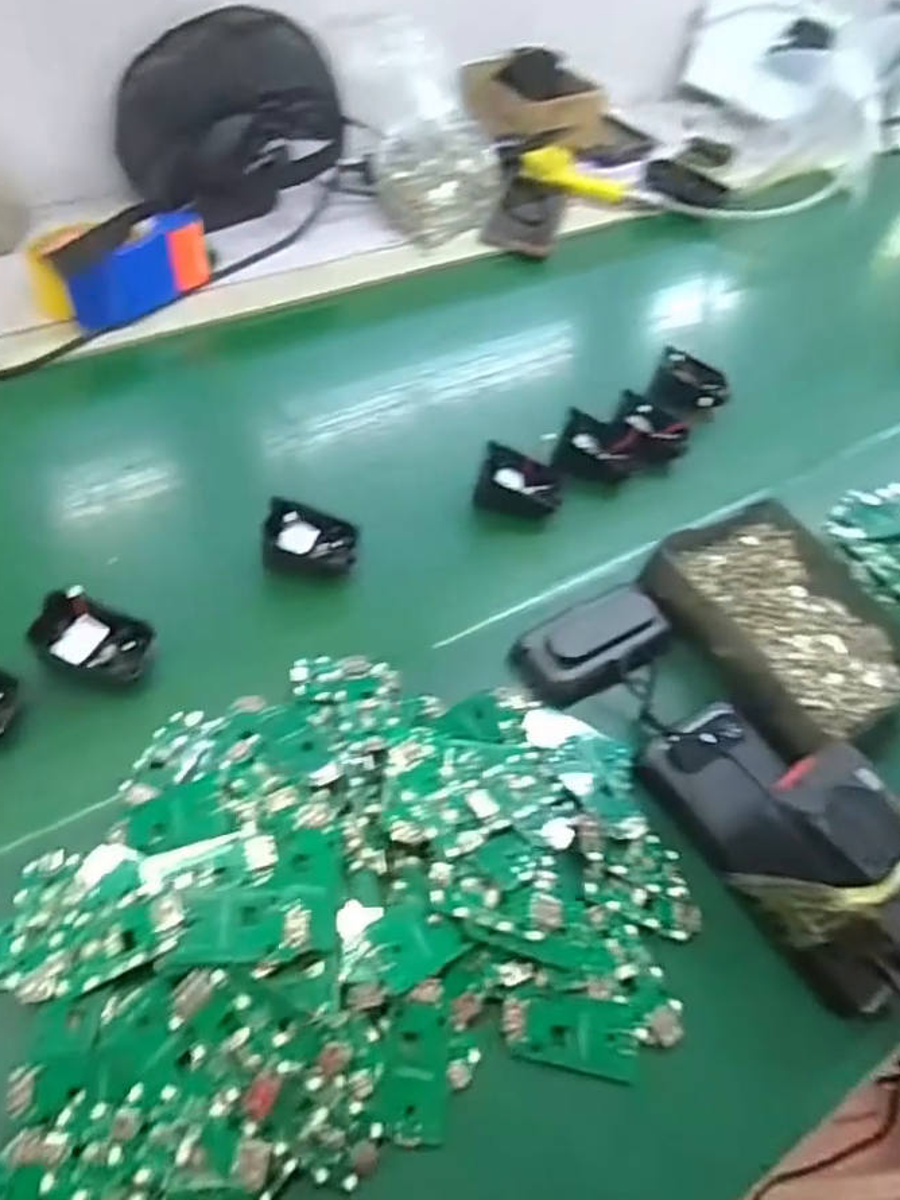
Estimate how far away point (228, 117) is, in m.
0.814
